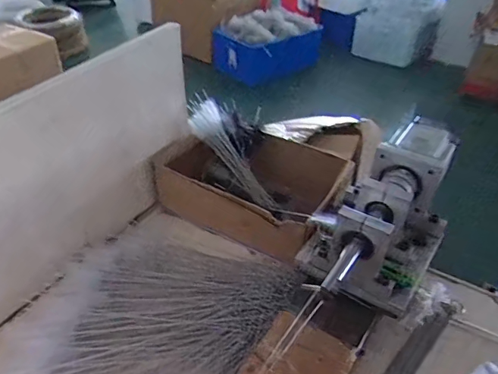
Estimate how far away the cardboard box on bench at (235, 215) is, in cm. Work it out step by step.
Endpoints: (152, 159), (313, 227)
Actual size ≈ 28.9 cm
Size in the image = √((313 - 152)² + (227 - 159)²) = 175 px
Focal length ≈ 460 px
Distance = focal length · actual size / size in the image = 460 · 28.9 / 175 = 76.0 cm
